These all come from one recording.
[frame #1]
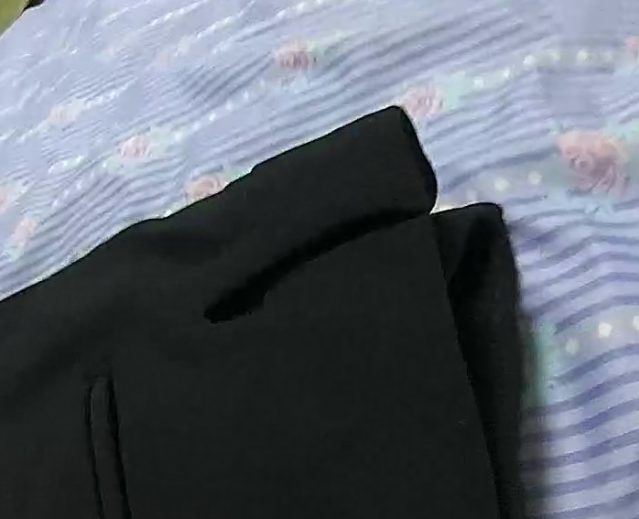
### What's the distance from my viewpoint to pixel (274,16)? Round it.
approx. 11 inches

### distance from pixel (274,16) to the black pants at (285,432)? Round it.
approx. 9 inches

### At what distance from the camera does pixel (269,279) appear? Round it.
approx. 6 inches

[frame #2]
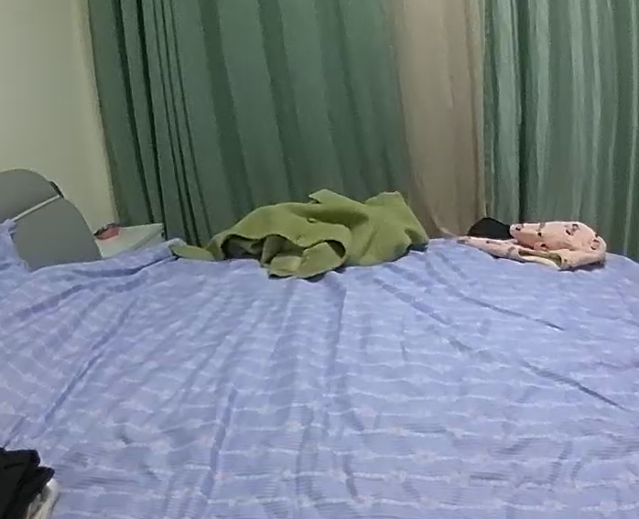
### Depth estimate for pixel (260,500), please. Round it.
approx. 28 inches

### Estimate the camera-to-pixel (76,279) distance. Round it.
approx. 56 inches

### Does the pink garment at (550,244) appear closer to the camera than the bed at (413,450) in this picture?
no

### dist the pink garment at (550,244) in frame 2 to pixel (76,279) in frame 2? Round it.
approx. 53 inches

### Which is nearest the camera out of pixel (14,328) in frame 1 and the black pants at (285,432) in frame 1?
the black pants at (285,432) in frame 1

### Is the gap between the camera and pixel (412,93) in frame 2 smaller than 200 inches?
yes

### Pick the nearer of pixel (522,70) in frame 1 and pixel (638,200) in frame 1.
pixel (638,200) in frame 1

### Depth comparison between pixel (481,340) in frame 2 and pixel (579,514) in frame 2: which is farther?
pixel (481,340) in frame 2

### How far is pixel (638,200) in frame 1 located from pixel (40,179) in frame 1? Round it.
approx. 12 inches

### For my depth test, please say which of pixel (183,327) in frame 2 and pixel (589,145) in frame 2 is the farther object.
pixel (589,145) in frame 2

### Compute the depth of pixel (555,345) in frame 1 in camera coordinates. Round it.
approx. 5 inches

